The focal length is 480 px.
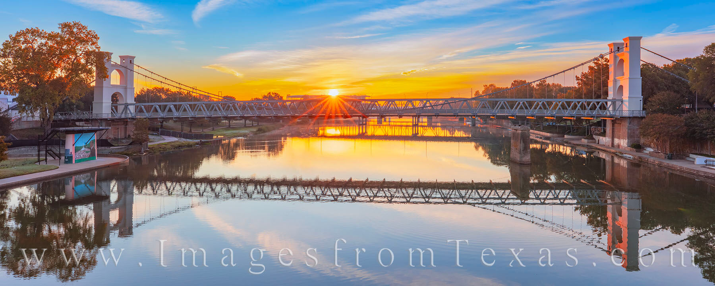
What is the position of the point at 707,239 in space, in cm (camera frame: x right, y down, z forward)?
(1689, 465, 2330)

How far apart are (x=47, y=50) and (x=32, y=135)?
14907 millimetres

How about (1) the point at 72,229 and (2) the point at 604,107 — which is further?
(2) the point at 604,107

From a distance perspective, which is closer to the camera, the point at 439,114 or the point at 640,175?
the point at 640,175

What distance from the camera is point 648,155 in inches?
2124

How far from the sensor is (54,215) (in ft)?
87.9

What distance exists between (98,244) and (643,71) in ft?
257

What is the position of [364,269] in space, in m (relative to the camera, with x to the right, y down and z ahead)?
(0.28, 4.91, 18.69)

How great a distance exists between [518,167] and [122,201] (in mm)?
39137

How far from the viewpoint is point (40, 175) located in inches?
1444

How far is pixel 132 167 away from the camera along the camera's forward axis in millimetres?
48188

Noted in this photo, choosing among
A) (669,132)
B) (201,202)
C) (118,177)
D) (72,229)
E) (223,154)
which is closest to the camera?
(72,229)

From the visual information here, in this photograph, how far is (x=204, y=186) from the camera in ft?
128

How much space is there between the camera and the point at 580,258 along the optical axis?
20.3m

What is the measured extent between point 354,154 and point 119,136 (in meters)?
34.4

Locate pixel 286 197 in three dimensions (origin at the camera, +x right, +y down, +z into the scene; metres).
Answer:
(-4.96, 3.82, 34.00)

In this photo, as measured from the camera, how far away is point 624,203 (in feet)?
104

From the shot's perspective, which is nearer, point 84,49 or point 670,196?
point 670,196

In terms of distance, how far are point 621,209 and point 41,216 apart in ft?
111

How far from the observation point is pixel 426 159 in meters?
60.4

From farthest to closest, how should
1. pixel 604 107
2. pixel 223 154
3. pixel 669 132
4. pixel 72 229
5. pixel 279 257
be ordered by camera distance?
pixel 604 107 → pixel 223 154 → pixel 669 132 → pixel 72 229 → pixel 279 257

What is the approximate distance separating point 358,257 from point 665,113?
52.8 metres

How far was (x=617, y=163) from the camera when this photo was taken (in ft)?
171
